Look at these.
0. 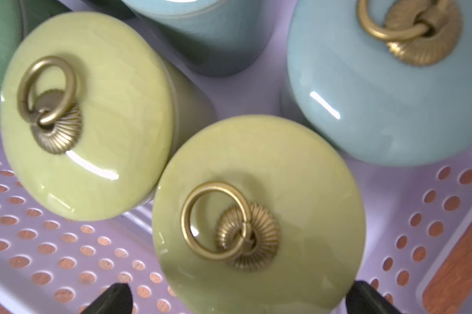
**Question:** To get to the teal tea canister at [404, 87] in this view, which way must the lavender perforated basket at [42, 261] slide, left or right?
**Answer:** Right.

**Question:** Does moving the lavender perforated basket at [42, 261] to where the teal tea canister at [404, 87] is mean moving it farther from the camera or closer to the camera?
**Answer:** Closer.

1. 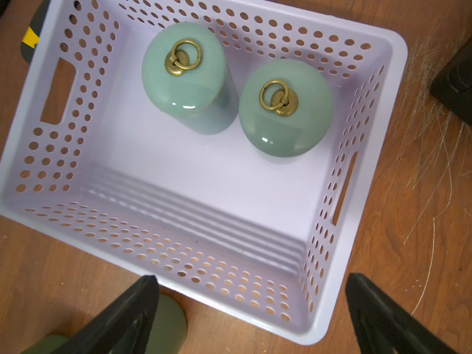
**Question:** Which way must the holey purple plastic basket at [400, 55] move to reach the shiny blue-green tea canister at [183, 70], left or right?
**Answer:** Left.

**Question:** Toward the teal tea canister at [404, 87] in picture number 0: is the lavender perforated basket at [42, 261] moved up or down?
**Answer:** Up.

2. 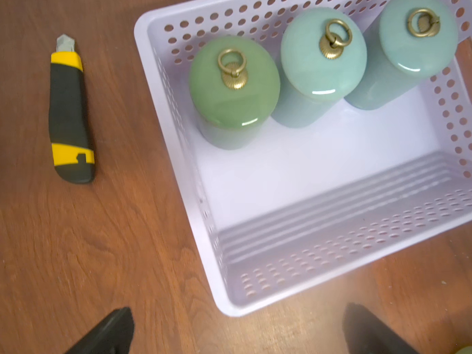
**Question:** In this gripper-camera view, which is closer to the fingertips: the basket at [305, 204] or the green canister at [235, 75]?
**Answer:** The green canister.

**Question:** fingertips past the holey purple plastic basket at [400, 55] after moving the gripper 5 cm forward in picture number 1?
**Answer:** No.

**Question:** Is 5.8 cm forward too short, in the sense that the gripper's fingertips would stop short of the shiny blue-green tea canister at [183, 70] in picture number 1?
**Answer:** Yes.

